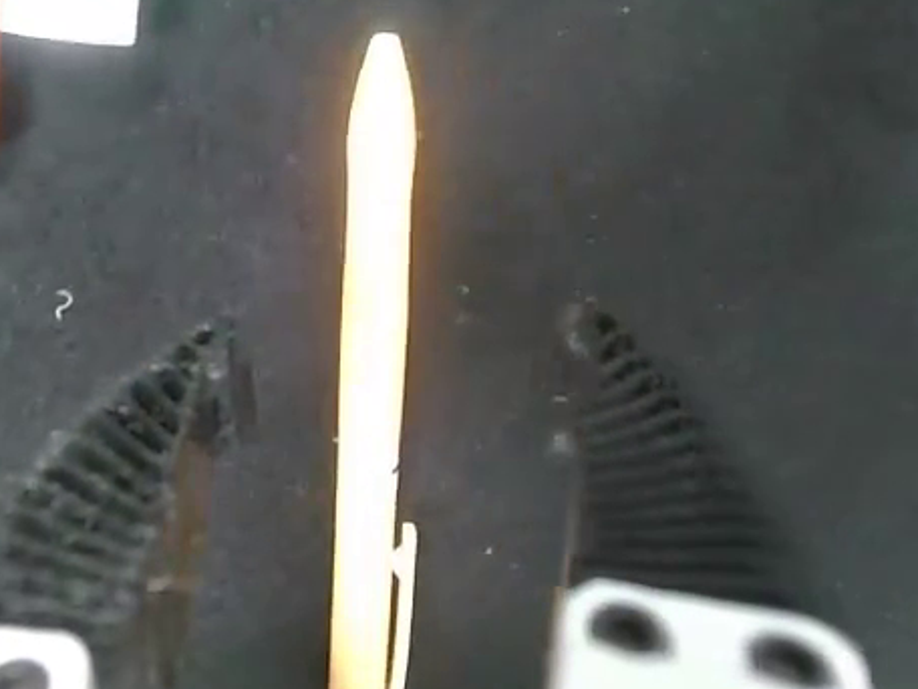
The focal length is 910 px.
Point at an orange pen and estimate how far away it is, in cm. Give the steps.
Position in the image: (375, 355)
Opposite edges: (338, 372), (404, 375)
Span in pixels = √((404 - 338)² + (375 - 372)²) = 66 px
Real span ≈ 1.2 cm
Depth = focal length × real span / span in pixels = 910 × 1.2 / 66 = 16.5 cm
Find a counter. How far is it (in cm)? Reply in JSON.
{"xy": [743, 51], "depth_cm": 15.8}
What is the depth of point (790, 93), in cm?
16.0
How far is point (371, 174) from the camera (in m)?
0.147
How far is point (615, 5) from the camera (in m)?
0.154
